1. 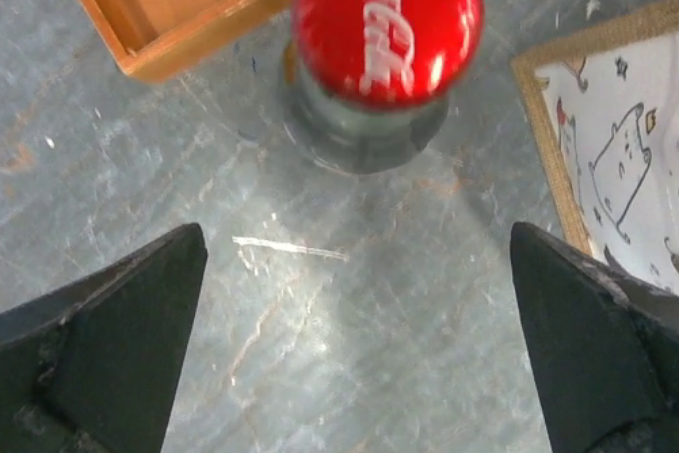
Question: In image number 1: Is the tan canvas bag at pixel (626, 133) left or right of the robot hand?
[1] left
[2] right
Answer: 2

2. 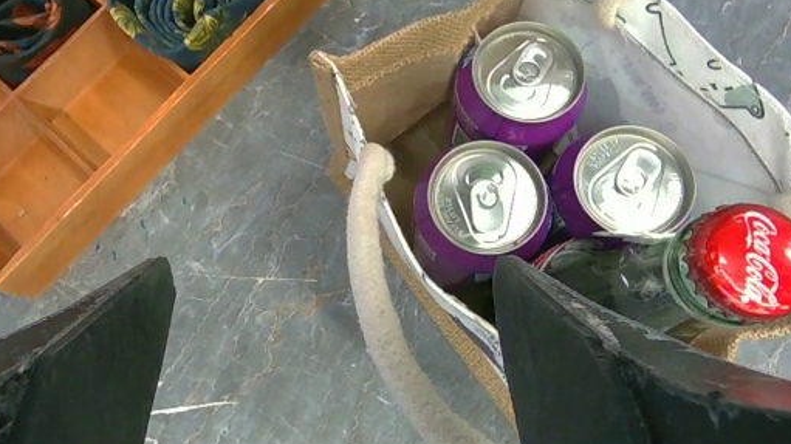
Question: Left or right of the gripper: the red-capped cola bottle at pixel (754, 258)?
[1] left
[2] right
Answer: 2

